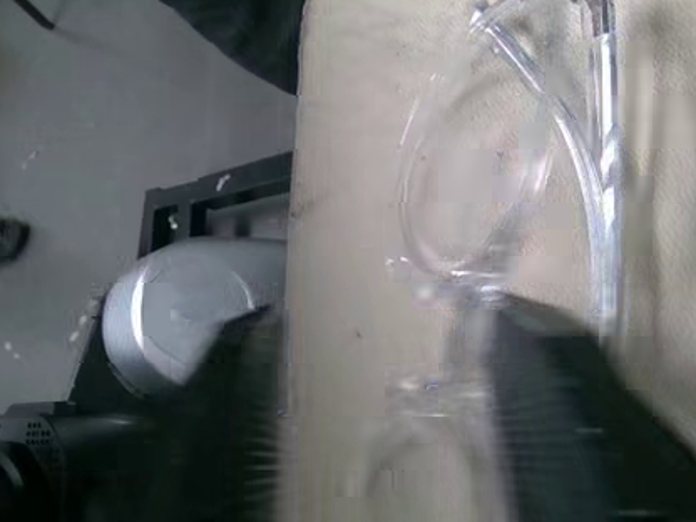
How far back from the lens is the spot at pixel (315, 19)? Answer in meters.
0.156 m
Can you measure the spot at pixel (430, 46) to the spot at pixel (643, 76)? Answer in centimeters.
4.4 cm
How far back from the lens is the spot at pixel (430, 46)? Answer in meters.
0.139 m
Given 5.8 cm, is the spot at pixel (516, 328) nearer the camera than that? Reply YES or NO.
NO
